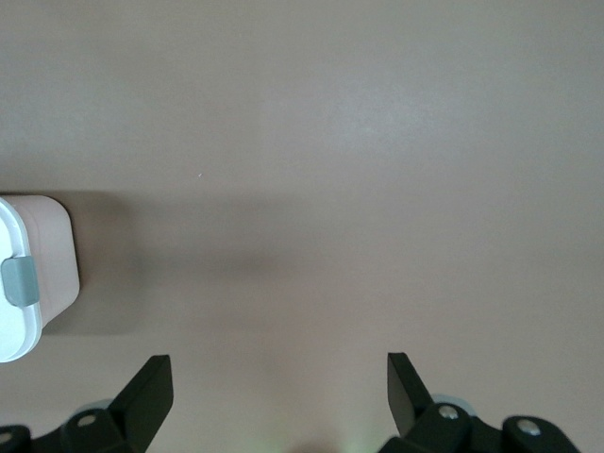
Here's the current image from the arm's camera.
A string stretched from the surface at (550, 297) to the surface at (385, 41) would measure 496 millimeters.
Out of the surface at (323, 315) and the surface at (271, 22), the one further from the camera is the surface at (323, 315).
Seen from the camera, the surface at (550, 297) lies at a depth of 608 millimeters.
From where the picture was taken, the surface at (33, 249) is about 486 millimeters away.
